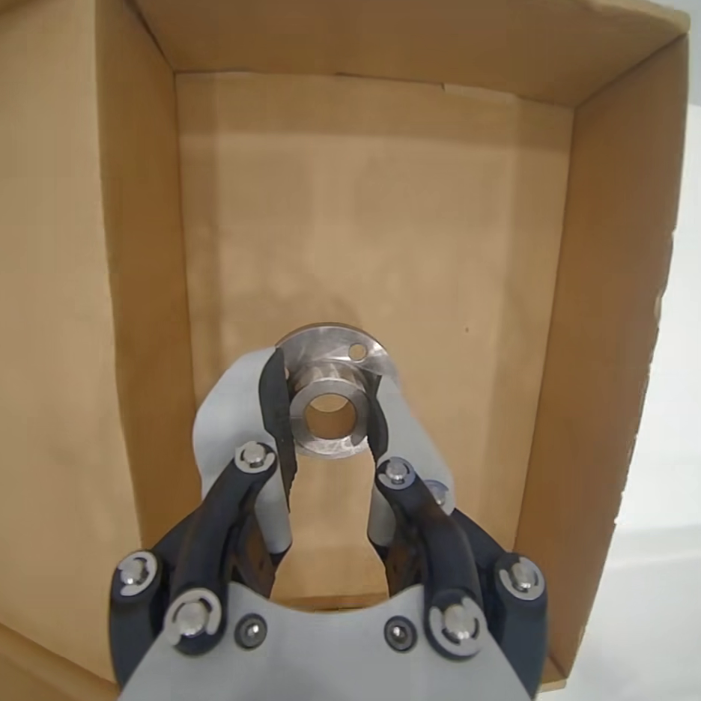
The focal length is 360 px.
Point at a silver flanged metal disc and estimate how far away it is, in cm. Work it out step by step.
Pixel: (329, 360)
Edges: (331, 324), (353, 454)
Size in the image = sqrt((353 - 331)**2 + (454 - 324)**2) = 132 px
Physical size ~ 5.2 cm
Distance from the camera = focal length * physical size / size in the image = 360 * 5.2 / 132 = 14.2 cm
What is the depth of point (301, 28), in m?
0.13
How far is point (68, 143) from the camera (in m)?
0.12
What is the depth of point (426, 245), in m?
0.19
